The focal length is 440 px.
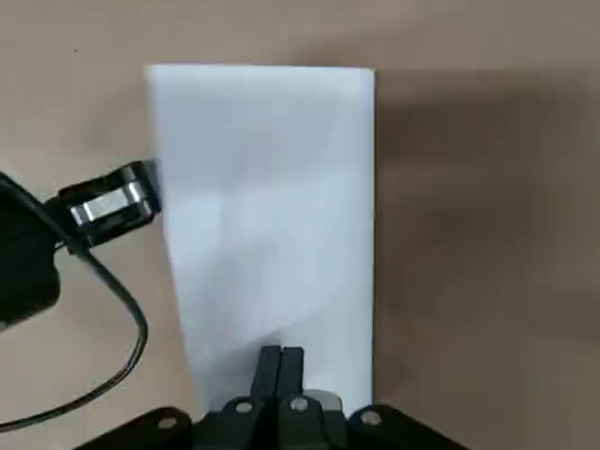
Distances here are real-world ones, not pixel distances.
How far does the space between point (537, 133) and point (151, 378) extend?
373 mm

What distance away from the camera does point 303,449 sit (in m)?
0.09

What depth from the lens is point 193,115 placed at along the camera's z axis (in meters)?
0.15

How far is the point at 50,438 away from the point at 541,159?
64.1 centimetres

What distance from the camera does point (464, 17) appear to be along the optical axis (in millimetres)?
191

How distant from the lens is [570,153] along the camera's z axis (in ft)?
0.59

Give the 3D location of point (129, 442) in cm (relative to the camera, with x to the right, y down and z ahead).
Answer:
(-3.7, 4.7, 9.6)

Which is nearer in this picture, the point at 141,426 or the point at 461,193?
the point at 141,426

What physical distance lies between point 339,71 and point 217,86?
0.07 meters

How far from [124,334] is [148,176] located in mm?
212

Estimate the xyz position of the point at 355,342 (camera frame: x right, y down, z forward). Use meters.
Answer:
(0.030, 0.062, 0.234)

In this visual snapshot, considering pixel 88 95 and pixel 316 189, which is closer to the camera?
pixel 316 189

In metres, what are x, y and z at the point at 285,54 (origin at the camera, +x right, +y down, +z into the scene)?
(-0.009, -0.099, 0.251)

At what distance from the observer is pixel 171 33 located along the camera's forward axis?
29.6 cm

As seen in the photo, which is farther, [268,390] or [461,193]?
[461,193]

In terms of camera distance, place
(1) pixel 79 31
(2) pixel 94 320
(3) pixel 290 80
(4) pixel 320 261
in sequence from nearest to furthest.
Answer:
(3) pixel 290 80, (4) pixel 320 261, (1) pixel 79 31, (2) pixel 94 320

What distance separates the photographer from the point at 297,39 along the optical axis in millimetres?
244

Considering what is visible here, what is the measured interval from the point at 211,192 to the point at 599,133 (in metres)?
0.16

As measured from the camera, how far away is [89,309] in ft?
1.38

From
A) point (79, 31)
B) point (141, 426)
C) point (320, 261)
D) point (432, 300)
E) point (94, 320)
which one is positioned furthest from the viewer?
point (94, 320)

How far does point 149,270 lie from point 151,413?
0.28 metres

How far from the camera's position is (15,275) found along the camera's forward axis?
0.20 metres

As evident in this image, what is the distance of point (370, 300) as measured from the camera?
24.5 centimetres
